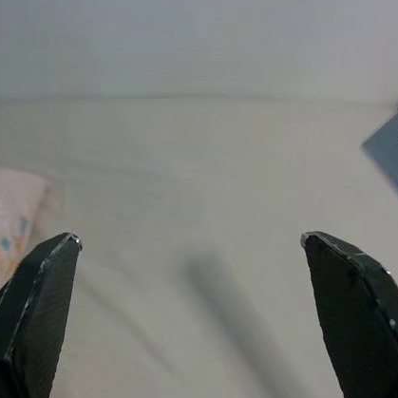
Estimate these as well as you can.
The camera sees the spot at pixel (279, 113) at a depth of 88.5 cm.
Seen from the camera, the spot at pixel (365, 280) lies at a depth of 8.2 cm.
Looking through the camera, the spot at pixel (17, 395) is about 6.8 cm away.
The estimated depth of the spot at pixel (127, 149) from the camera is 76.0 cm.
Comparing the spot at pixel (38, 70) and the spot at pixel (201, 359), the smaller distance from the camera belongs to the spot at pixel (201, 359).
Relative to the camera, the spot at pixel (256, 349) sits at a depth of 46.6 cm.
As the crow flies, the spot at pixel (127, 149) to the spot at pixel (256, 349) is 45.6 cm.
